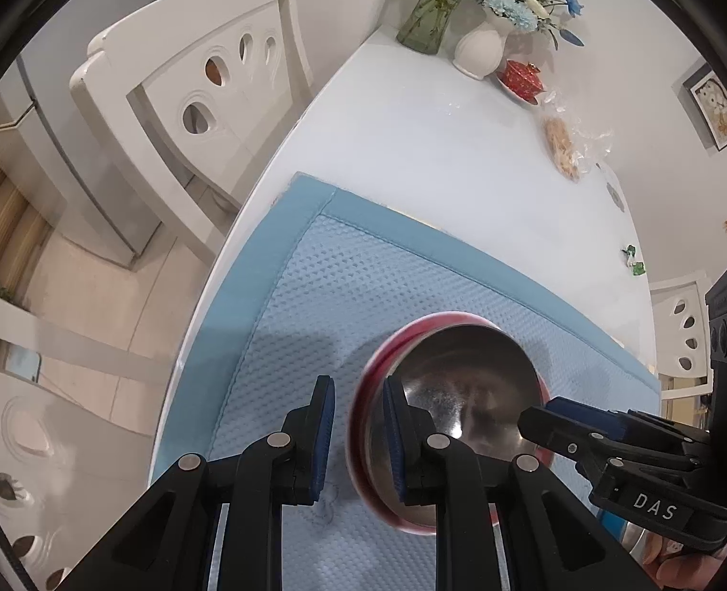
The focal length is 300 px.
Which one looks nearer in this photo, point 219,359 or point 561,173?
point 219,359

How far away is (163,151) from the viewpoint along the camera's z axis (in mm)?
190

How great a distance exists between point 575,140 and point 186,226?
0.654 metres

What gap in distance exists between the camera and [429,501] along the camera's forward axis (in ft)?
0.211

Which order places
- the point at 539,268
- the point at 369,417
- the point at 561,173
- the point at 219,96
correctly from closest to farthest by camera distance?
the point at 369,417, the point at 219,96, the point at 539,268, the point at 561,173

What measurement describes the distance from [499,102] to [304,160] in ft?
1.484

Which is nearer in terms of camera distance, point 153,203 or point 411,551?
point 411,551

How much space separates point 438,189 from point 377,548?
332 millimetres

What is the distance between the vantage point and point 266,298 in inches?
7.64

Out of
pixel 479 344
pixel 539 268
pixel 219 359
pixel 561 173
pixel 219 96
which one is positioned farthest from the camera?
pixel 561 173

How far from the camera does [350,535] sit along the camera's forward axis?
15.8cm

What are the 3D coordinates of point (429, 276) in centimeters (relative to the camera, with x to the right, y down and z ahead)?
(5.3, -1.6, 23.3)

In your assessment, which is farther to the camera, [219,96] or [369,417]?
[219,96]

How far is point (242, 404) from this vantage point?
169 mm

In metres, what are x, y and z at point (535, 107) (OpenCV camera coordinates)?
(0.376, -0.414, 0.461)

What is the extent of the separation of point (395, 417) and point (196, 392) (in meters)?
0.141

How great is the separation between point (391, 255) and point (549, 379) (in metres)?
0.200

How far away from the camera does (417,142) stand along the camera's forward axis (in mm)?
307

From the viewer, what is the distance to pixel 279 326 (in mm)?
191

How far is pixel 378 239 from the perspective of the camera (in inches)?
9.07

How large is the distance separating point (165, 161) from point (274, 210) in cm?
11.9

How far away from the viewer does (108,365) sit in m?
0.179

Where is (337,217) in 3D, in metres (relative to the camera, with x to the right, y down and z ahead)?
(-0.020, -0.062, 0.227)
